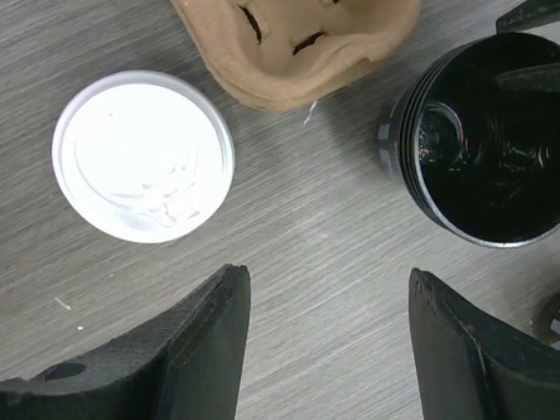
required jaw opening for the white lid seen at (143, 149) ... 8.8 centimeters
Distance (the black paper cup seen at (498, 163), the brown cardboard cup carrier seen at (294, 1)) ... 13.5 centimeters
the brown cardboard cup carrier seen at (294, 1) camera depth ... 25.7 centimeters
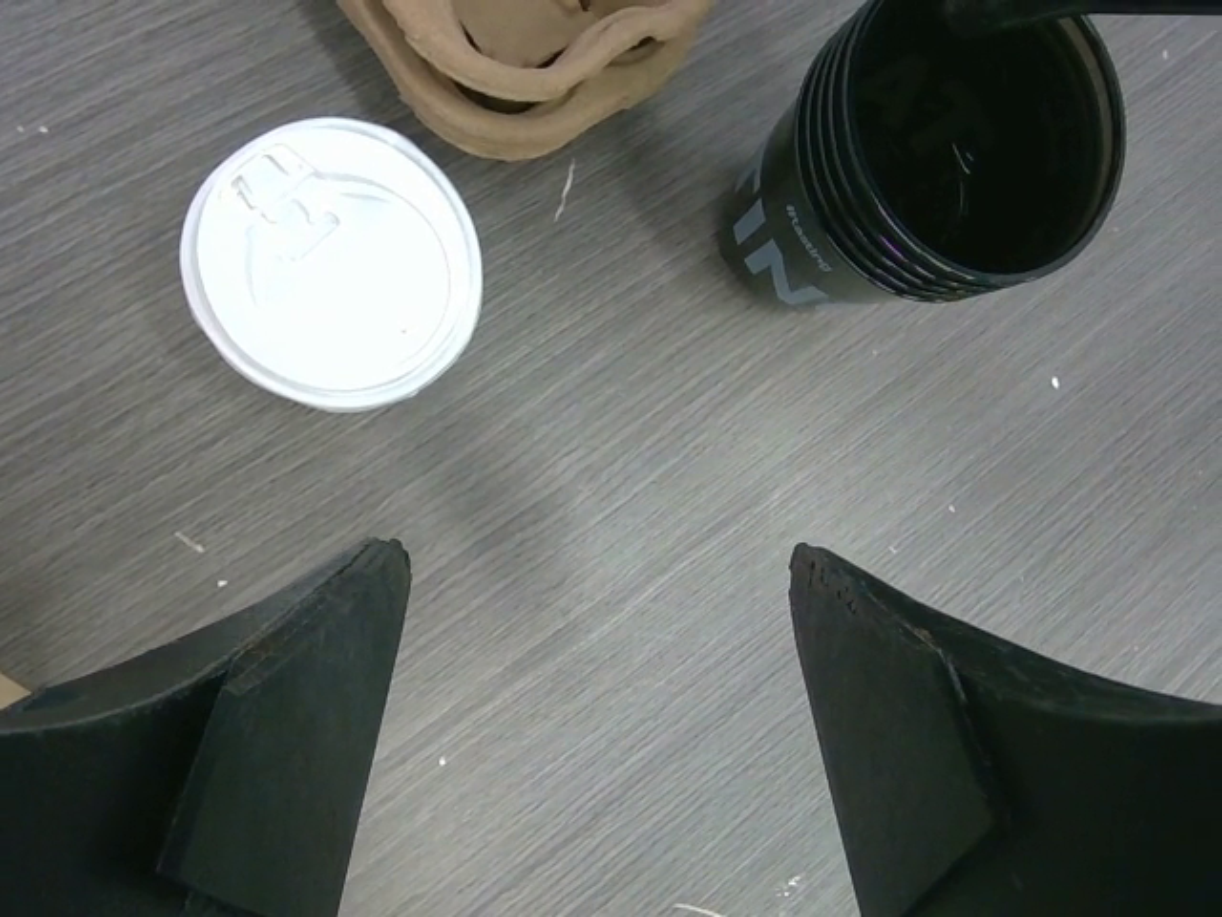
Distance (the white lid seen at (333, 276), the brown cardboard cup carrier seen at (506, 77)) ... 7.9 centimeters
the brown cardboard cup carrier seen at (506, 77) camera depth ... 20.3 centimeters
